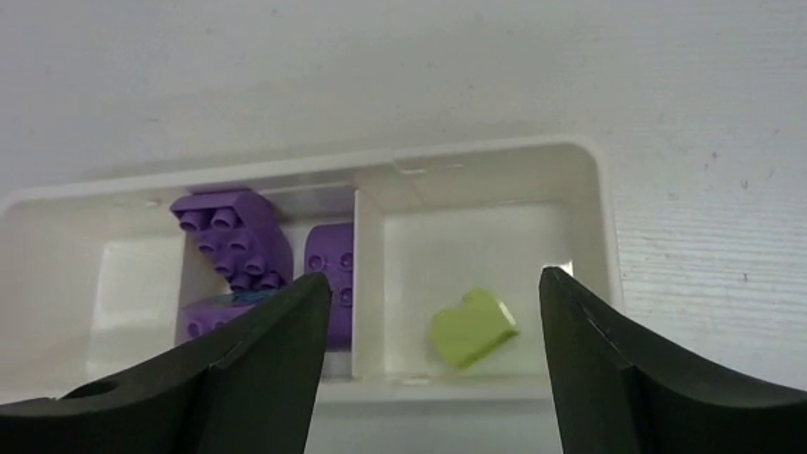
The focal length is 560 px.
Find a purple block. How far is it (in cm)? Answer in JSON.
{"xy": [233, 227], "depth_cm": 24.1}
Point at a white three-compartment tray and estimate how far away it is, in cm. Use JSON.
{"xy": [458, 219], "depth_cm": 27.7}
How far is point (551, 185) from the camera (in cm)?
24.2
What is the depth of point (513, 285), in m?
0.27
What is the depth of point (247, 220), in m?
0.24
